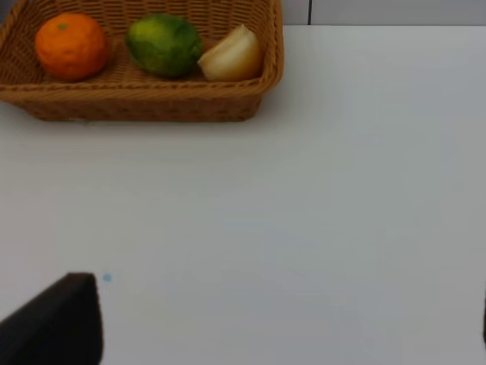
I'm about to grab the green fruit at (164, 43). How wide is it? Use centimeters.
7.4 cm.
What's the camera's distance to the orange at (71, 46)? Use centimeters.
53.4 cm.
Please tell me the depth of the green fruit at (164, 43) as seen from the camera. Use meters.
0.534 m.
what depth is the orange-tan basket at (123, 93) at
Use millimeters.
483 mm.
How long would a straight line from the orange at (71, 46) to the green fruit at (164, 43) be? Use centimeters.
9.3 cm.
